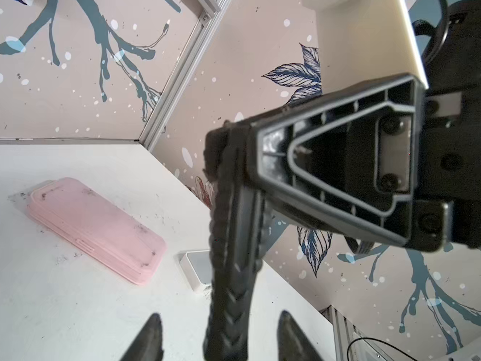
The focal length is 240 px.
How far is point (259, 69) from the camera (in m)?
0.65
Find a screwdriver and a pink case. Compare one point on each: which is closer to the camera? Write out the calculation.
Screwdriver: pixel (227, 271), depth ~ 7.9 cm
Pink case: pixel (95, 229), depth ~ 35.5 cm
Comparison: 7.9 < 35.5
Closer: screwdriver
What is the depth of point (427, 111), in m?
0.11
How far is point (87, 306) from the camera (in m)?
0.30
